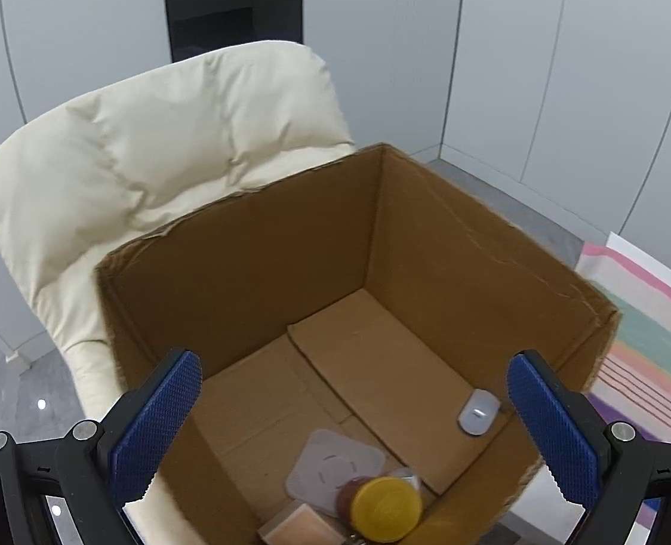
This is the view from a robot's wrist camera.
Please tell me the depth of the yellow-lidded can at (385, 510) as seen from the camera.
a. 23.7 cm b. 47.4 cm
a
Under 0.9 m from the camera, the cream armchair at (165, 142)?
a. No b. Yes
b
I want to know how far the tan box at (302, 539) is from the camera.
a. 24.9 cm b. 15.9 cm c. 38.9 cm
a
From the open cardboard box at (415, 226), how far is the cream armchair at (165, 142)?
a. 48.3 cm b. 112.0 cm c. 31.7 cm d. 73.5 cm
c
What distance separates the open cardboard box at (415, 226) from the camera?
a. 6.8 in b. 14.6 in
b
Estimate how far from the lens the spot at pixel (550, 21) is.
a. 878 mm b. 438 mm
a
